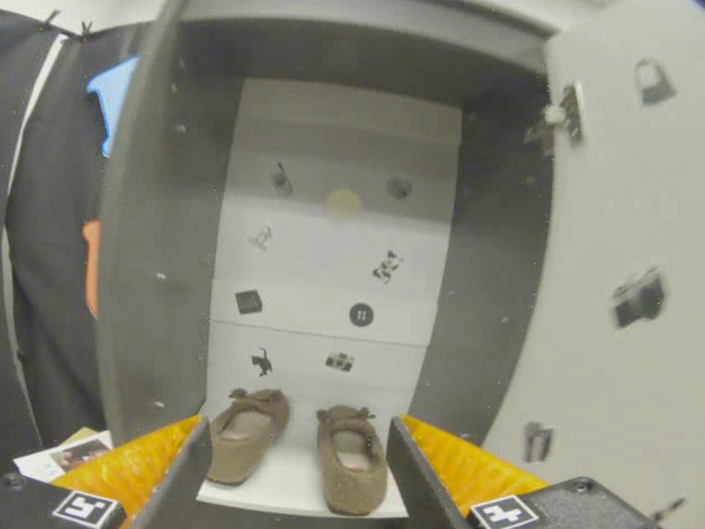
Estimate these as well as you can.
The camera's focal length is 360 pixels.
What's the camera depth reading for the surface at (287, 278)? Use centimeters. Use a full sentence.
The distance from the camera to the surface at (287, 278) is 52.4 centimeters.
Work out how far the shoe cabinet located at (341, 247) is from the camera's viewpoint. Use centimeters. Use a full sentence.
The shoe cabinet located at (341, 247) lies at roughly 53.0 centimeters from the camera.
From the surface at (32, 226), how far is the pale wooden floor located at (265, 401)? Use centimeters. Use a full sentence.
I'd need a view that shows the pale wooden floor, and this one doesn't.
